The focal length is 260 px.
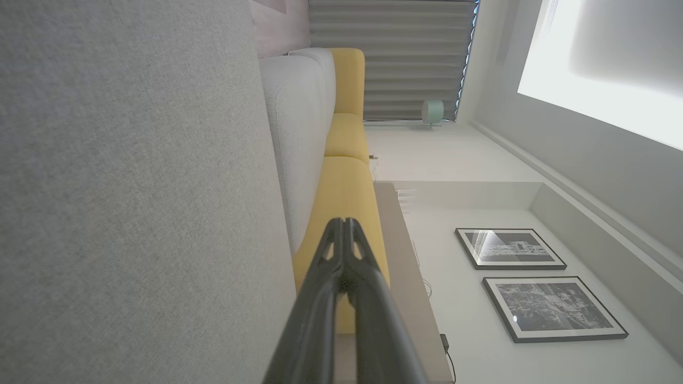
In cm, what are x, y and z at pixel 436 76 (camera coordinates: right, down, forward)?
(129.9, -173.9, 353.0)

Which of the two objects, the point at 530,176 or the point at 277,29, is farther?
the point at 530,176

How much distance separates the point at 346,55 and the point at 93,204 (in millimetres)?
2894

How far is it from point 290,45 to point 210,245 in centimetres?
238.6

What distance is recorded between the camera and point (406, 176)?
2.229 m

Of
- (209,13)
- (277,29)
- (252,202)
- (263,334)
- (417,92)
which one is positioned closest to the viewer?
(209,13)

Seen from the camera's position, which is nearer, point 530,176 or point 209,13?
point 209,13

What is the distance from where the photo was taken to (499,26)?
3.158m

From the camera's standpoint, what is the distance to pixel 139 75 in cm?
15.9

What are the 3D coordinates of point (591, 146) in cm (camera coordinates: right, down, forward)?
(197.3, -44.5, 196.9)

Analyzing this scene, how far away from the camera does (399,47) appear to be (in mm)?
3330

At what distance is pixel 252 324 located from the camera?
33.9cm

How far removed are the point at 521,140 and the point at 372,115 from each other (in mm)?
1902

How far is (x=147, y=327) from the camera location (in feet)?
0.565

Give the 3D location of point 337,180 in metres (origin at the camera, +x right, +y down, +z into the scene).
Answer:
(-0.021, -0.134, 1.490)

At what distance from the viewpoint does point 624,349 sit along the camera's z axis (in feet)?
4.113

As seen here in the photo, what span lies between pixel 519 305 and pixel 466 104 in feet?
10.154

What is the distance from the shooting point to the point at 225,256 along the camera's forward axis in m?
0.268

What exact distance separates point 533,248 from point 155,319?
7.524 feet

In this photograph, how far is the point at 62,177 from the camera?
118 millimetres

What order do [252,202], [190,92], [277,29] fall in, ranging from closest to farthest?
1. [190,92]
2. [252,202]
3. [277,29]

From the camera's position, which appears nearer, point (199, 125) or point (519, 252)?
point (199, 125)

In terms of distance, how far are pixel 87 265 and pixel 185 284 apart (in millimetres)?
83
